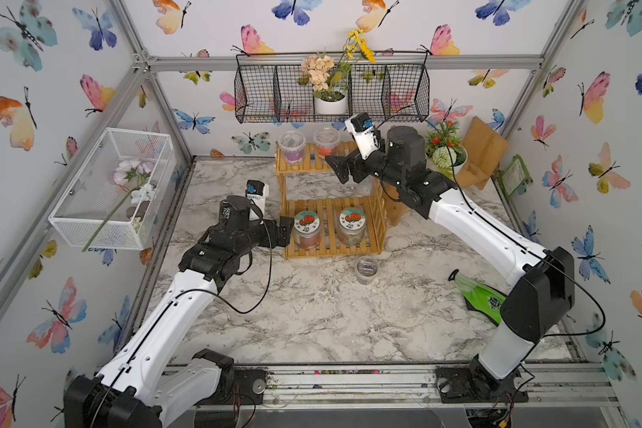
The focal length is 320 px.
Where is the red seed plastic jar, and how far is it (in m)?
(325, 140), 0.802 m
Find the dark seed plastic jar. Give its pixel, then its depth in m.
(367, 267), 0.888 m
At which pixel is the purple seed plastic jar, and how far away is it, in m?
(292, 143), 0.799 m
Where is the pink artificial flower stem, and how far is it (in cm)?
(133, 174), 75.8 cm
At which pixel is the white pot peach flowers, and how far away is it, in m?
(329, 80), 0.878 m
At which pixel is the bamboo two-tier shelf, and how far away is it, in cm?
(350, 225), 91.9 cm
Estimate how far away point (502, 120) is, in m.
1.143
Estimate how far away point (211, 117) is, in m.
1.132
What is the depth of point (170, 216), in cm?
112.2
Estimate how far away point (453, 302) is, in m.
0.885
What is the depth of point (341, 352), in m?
0.807
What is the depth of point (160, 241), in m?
1.064
